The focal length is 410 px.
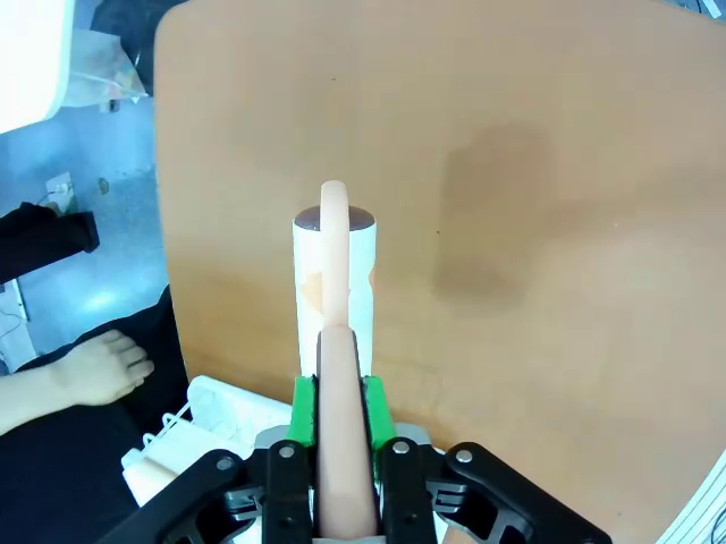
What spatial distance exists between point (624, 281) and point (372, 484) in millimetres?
252

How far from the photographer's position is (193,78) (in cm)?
30.3

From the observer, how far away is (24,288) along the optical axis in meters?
1.923

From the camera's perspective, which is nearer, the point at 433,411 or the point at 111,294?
the point at 433,411

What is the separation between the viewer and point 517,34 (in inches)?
8.61

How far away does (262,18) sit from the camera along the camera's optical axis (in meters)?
0.264

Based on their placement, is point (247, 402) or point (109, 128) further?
point (109, 128)

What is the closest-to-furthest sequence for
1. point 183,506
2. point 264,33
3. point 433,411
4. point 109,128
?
point 183,506 < point 264,33 < point 433,411 < point 109,128

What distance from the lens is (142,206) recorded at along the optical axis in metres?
1.268

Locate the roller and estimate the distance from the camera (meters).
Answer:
[332, 283], 0.189 meters

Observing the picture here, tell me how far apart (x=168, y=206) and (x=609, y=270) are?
1.279ft

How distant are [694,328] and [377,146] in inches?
11.53

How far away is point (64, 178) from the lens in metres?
1.346

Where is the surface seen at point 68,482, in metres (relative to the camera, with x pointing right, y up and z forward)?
(-0.368, -0.254, 0.369)

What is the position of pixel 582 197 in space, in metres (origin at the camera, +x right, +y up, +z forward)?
(0.151, 0.056, 0.252)

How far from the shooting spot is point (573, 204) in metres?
0.256

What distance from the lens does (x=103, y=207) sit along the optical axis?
52.80 inches

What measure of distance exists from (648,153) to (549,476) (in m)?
0.319
